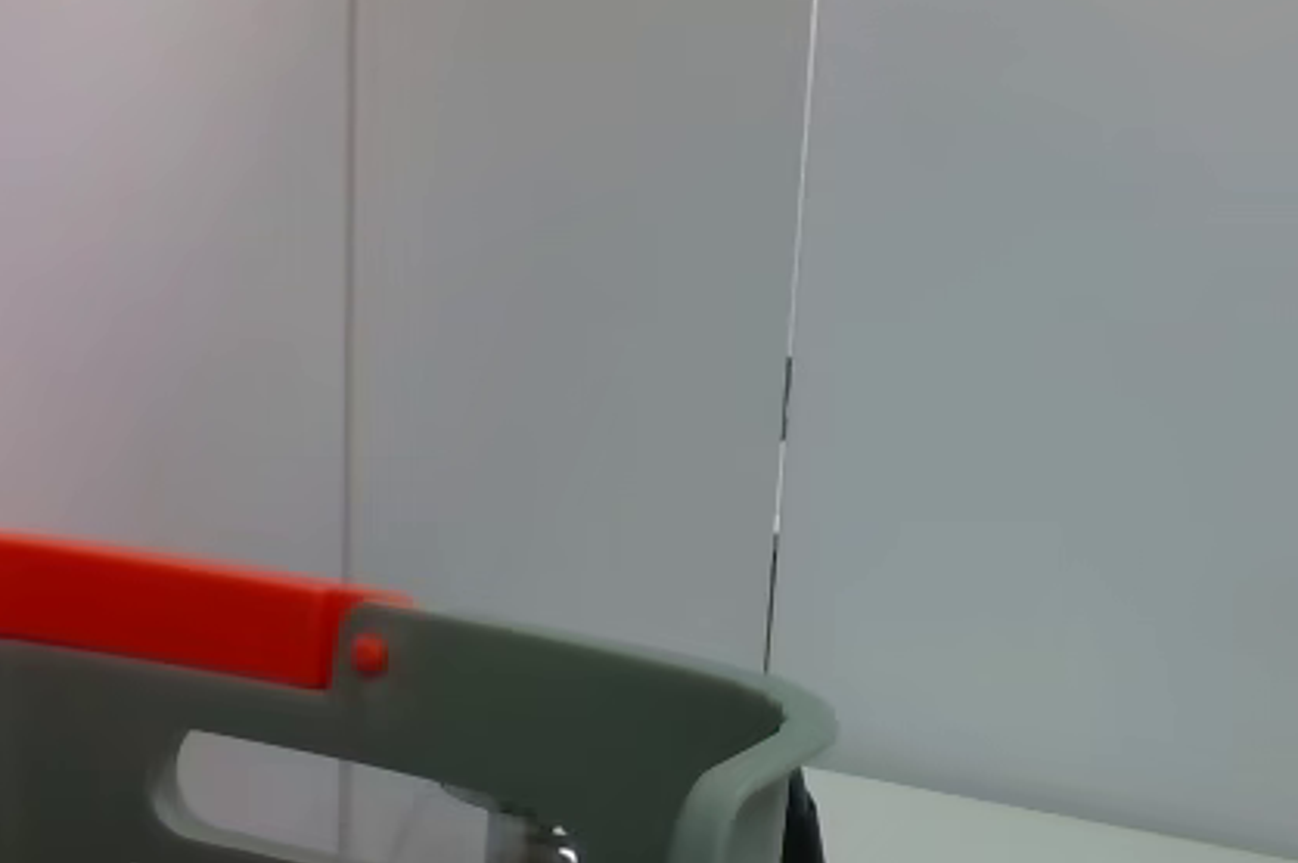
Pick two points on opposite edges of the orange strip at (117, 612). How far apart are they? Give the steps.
Real size: about 2.4 cm
Edges: (113, 654), (124, 549)
Size in pixels = sqrt((124 - 113)^2 + (654 - 549)^2) = 106 px
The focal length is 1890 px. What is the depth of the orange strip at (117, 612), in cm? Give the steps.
Depth = focal length * real size / size in pixels = 1890 * 2.4 / 106 = 42.8 cm
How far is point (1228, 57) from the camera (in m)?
0.857
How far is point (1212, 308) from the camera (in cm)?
88.1
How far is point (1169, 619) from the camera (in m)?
0.916
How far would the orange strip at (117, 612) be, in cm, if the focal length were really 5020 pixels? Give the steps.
Depth = focal length * real size / size in pixels = 5020 * 2.4 / 106 = 113.7 cm
